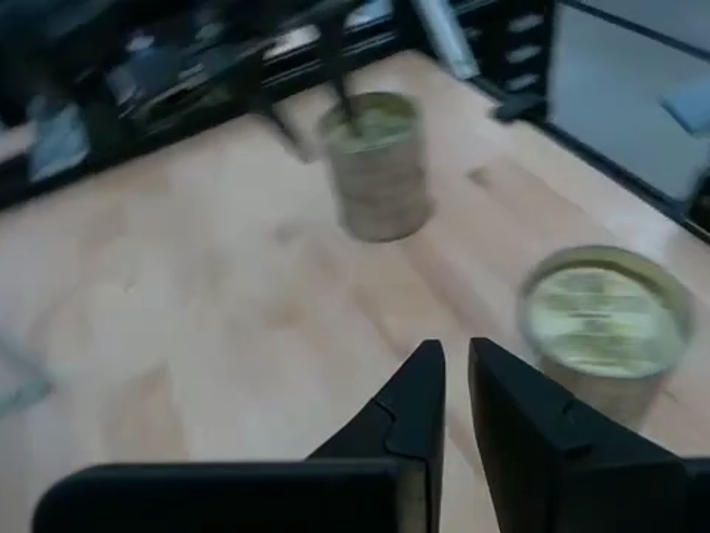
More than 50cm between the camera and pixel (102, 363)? No.
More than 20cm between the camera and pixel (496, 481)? No.
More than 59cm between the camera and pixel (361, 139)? No.
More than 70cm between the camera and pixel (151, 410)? No.
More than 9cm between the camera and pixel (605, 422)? No.
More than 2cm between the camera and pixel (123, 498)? Yes.
